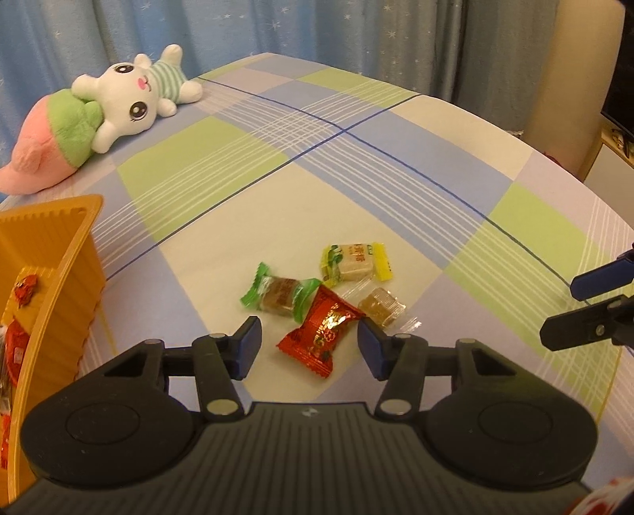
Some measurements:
Relative to the camera, is the yellow-wrapped candy at (354, 261) nearer than the plush rabbit at (136, 92)?
Yes
the camera and pixel (104, 230) less than 200 mm apart?
No
Which is closest to the camera between the blue starred curtain at (277, 28) and pixel (269, 359)?
That would be pixel (269, 359).
Which is further off, the orange ribbed box at (71, 273) or pixel (343, 40)?
Pixel (343, 40) is farther.
Which is further into the scene, the checked bedsheet at (396, 190) or pixel (461, 24)?
pixel (461, 24)
Does pixel (218, 16) or the red-wrapped candy at (323, 330) sit farther from the camera?
It would be pixel (218, 16).
